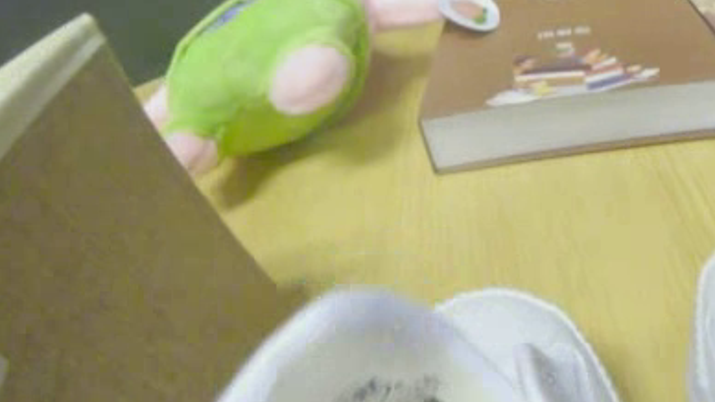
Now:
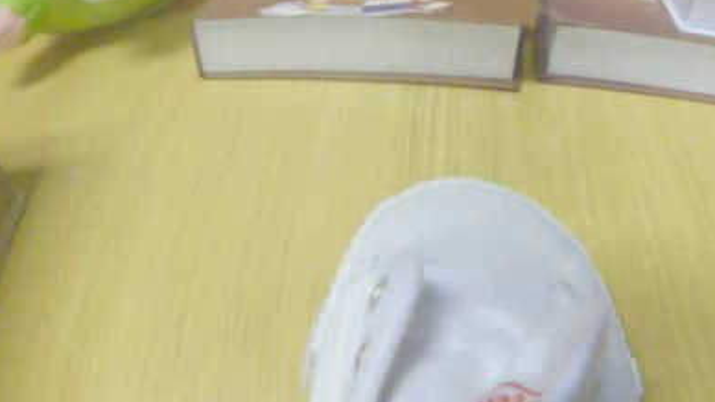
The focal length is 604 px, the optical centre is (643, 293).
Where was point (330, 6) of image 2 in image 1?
[554, 88]
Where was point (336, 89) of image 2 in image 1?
[577, 161]
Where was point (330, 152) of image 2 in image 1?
[607, 215]
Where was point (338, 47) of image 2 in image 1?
[569, 124]
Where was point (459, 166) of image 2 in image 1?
out of view
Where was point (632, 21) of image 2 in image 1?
out of view
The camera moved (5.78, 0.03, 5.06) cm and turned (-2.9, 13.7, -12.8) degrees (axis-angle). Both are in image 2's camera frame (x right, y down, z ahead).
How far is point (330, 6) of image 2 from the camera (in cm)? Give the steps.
In image 1: (554, 88)
Lens distortion: too large to triangulate
Depth ≈ 22.2 cm
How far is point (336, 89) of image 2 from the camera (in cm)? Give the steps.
In image 1: (577, 161)
Lens distortion: too large to triangulate
Depth ≈ 24.5 cm
